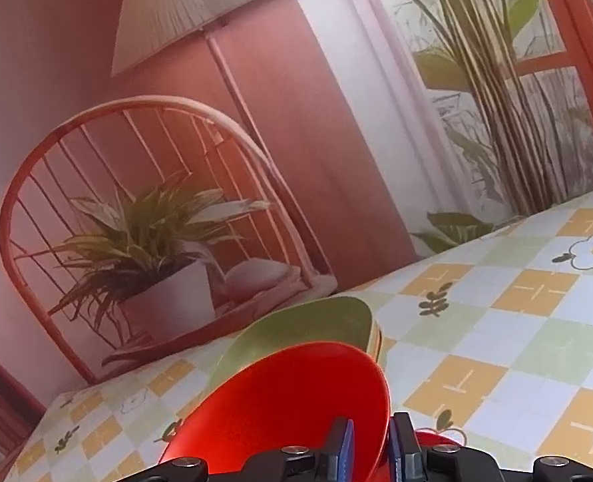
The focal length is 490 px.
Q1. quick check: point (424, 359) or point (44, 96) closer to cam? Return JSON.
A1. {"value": "point (424, 359)"}

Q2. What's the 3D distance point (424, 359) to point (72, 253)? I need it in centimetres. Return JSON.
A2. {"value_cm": 49.7}

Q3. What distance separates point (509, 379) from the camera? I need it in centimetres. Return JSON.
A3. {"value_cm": 29.9}

